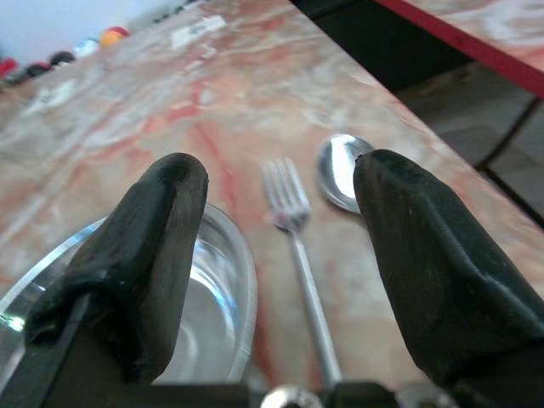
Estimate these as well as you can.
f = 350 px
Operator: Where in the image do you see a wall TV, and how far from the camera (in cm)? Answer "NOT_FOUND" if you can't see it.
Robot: NOT_FOUND
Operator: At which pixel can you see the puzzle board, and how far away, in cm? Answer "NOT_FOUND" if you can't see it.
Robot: NOT_FOUND
Operator: Relative to the camera, is the fork at (298, 246) nearer than pixel (528, 32)? Write 1 for yes and 0 for no. Answer "NOT_FOUND" if you can't see it.
Robot: 1
